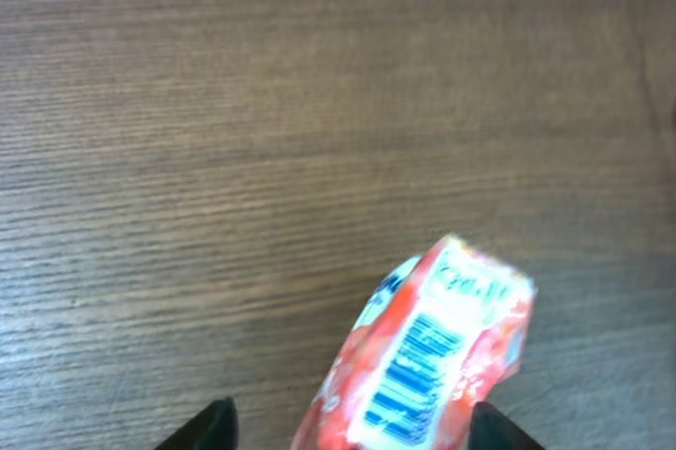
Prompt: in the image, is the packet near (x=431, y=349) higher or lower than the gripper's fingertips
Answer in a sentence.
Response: In the image, the packet near (x=431, y=349) appears higher than the gripper's fingertips.

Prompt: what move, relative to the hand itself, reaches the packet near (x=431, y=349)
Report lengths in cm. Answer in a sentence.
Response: In the end effector's own frame, reaching the packet near (x=431, y=349) takes a move of 1.6 cm to the right, 1.6 cm up and 0.4 cm forward.

